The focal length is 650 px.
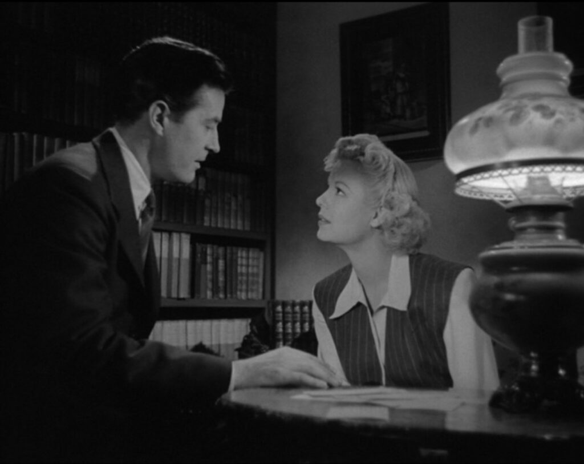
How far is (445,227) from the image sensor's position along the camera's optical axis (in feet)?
9.64

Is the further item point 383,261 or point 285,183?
point 285,183

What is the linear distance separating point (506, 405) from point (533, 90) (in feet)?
1.78

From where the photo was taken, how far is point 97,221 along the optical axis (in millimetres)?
1154

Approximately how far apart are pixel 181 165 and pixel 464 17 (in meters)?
1.92

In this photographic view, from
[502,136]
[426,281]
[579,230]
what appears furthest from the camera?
[579,230]

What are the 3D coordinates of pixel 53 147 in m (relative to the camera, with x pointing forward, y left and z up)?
(2.48, 0.91, 0.32)

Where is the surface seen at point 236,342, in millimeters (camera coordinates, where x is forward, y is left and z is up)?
(3090, 260, -520)

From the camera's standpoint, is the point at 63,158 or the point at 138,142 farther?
the point at 138,142

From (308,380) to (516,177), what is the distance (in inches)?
21.3

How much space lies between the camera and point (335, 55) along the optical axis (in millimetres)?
3352

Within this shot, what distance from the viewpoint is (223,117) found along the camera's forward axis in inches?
125

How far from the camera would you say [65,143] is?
2.51 m

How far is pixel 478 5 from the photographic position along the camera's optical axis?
2.94 metres

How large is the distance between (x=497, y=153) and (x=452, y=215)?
185 centimetres

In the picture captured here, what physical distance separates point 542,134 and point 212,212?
2.12m

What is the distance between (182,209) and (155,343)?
1825 mm

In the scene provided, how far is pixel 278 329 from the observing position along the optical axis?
2.94 meters

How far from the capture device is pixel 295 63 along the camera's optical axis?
11.5 feet

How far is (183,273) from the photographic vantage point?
2875 millimetres

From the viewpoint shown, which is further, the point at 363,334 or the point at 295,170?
the point at 295,170

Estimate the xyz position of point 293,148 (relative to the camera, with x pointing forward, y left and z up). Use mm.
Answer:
(3443, -8, 441)

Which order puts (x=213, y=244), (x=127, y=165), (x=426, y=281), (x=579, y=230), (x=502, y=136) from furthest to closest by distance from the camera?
1. (x=213, y=244)
2. (x=579, y=230)
3. (x=426, y=281)
4. (x=127, y=165)
5. (x=502, y=136)
